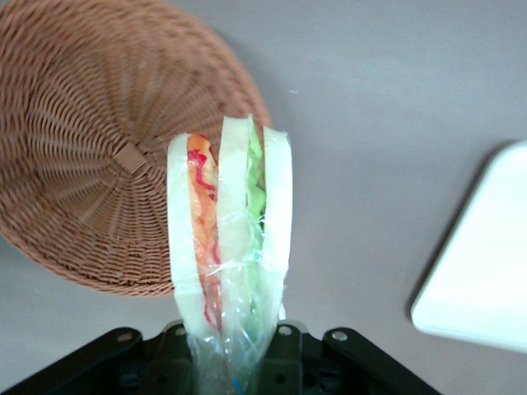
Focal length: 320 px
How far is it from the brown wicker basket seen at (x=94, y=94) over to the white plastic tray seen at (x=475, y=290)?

Roughly 50.0 centimetres.

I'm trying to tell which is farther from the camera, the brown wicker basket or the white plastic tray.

The white plastic tray.

